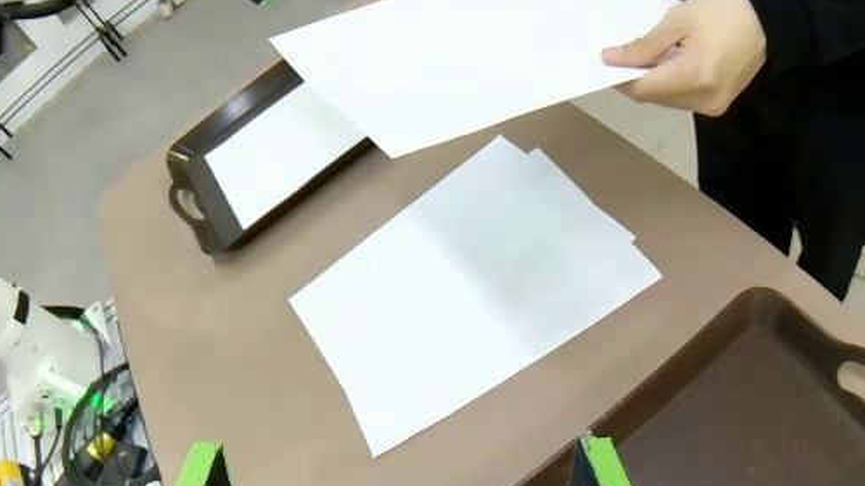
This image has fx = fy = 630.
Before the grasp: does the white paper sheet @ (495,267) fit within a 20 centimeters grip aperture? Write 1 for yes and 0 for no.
0

